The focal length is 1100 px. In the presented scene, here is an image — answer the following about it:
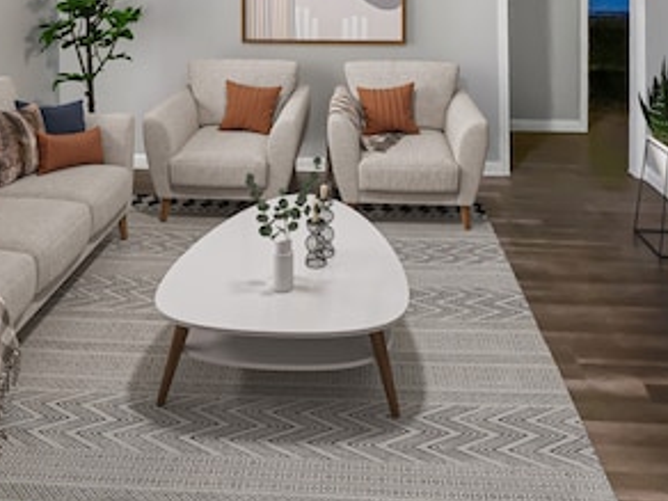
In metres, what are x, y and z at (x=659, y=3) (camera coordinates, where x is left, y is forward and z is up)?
(-2.08, 6.94, 1.57)

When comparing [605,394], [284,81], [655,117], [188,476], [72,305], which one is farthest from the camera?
[284,81]

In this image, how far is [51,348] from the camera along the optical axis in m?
4.33

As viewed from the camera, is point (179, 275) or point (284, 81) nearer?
point (179, 275)

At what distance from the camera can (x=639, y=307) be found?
15.9 ft

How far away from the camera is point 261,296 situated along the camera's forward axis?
392 cm

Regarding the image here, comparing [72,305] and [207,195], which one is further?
[207,195]

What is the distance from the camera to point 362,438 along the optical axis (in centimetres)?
358

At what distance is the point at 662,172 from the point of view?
6.90 m

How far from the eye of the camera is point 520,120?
9.74 meters

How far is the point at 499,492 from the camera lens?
10.5 feet

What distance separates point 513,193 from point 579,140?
2.23 m

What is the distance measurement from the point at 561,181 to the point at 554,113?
235 cm

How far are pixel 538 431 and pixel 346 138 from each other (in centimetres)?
295

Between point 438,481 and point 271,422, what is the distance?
67cm

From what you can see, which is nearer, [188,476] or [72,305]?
[188,476]

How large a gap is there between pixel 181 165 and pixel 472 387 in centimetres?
280

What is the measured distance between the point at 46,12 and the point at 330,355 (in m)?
4.57

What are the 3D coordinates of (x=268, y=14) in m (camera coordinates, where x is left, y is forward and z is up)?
(0.45, 7.56, 1.64)

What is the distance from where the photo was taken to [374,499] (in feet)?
10.4

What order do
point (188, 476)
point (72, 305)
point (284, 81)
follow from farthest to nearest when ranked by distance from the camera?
point (284, 81) → point (72, 305) → point (188, 476)

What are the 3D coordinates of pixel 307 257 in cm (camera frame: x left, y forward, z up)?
(10, 427, -2)

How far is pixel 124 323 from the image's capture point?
15.2ft
